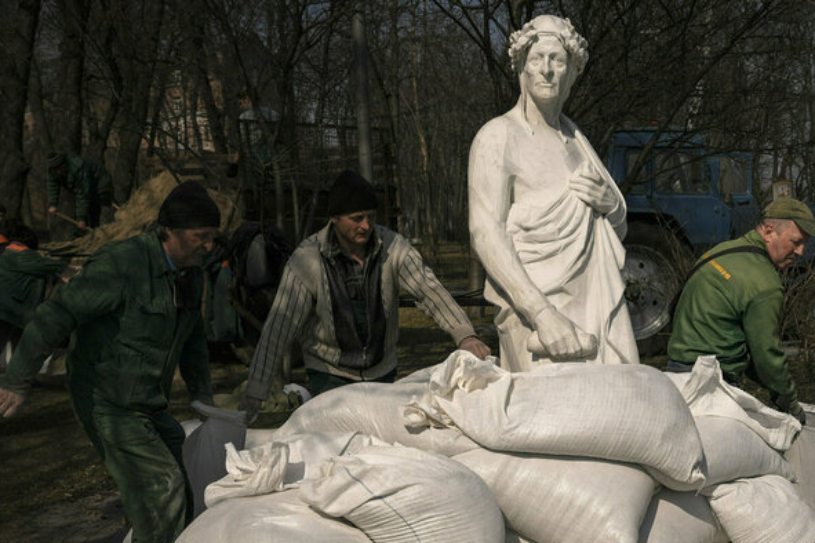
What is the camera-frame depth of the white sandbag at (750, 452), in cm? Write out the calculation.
Edges: (703, 470), (792, 471)
True span across the view ~ 29.1 cm
Apparent span = sqrt((792 - 703)**2 + (471 - 470)**2) = 89 px
Focal length ~ 970 px
Depth = focal length * true span / apparent span = 970 * 29.1 / 89 = 317.2 cm
